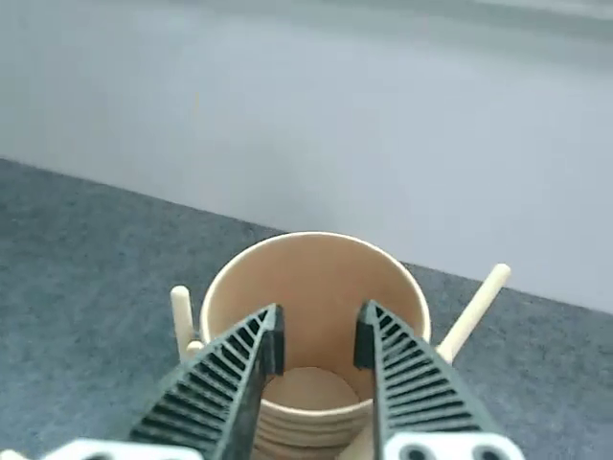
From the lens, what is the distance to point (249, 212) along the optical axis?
0.477 meters

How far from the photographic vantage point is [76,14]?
0.423m

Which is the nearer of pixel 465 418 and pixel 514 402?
pixel 465 418

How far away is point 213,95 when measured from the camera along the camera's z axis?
0.413 metres

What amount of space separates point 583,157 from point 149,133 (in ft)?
1.345

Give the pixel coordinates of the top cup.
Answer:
(311, 287)

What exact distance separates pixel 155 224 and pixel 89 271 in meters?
0.093

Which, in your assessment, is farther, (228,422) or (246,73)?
(246,73)

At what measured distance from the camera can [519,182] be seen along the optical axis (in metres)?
0.349

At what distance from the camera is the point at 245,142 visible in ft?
1.400

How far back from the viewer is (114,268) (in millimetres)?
442

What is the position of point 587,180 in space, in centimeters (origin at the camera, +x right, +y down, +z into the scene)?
(20.3, -3.8, 33.0)

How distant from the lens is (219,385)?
93mm

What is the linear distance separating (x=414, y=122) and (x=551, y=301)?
23.8 centimetres

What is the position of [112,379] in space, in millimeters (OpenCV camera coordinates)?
(-163, 117, 341)

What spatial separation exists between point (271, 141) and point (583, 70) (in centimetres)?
25.7

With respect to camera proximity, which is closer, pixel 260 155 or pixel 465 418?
pixel 465 418

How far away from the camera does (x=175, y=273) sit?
0.440 metres
